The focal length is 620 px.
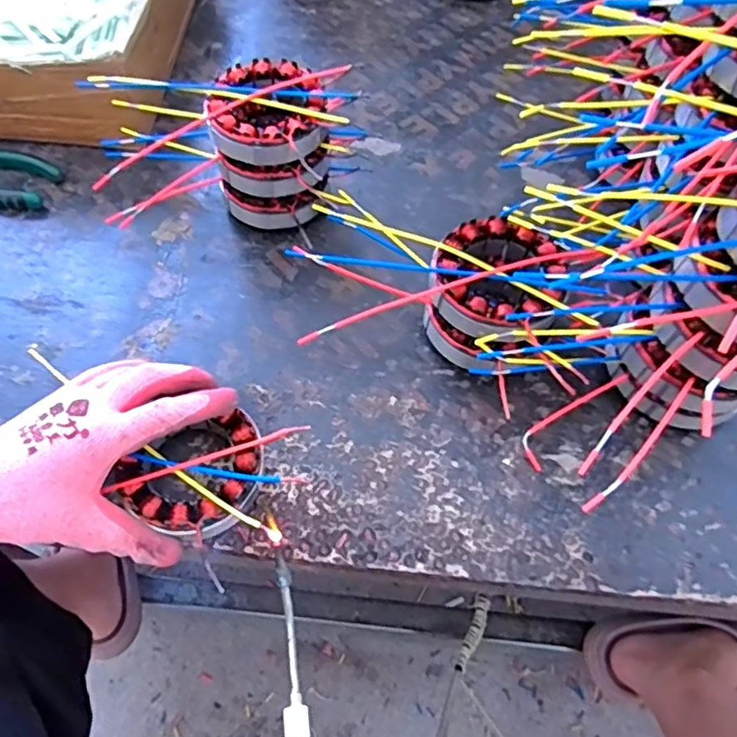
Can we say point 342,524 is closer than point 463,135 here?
Yes

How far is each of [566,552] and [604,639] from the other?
39.4cm

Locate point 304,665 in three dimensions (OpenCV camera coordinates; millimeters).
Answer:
(-90, 402, 845)

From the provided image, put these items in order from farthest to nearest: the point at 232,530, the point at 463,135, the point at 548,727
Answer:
the point at 548,727 → the point at 463,135 → the point at 232,530

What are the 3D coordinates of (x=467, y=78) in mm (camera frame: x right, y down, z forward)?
(94, -280, 596)

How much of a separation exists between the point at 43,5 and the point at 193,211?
0.200 meters

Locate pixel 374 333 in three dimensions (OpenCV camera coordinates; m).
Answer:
(0.003, -0.026, 0.449)

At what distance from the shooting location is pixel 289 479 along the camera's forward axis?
15.32 inches

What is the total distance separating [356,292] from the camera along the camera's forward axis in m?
0.465

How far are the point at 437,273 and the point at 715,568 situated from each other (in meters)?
0.237

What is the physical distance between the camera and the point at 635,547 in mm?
384

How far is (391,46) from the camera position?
24.36 inches

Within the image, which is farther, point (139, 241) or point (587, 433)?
point (139, 241)

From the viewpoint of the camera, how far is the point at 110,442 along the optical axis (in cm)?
32.0

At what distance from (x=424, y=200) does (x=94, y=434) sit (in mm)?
327

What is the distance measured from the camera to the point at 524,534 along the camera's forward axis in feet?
1.254

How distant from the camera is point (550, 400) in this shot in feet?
1.403

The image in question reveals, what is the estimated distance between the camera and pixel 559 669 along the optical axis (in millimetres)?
852

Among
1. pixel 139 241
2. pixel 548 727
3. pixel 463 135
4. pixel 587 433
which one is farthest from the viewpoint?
pixel 548 727

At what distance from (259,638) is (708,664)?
531 mm

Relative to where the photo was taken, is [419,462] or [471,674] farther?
[471,674]

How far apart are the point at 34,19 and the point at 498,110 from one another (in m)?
0.399

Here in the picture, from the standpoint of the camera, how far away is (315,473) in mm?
393
